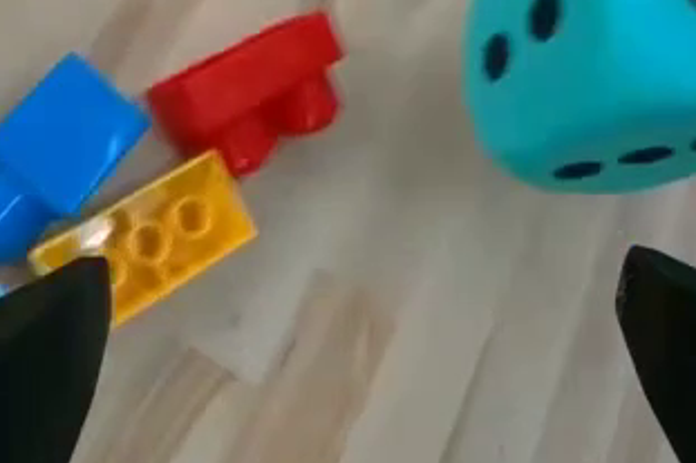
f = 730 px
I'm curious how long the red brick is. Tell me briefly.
Approximately 6.6 cm.
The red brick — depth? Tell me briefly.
It's about 23.8 cm away.
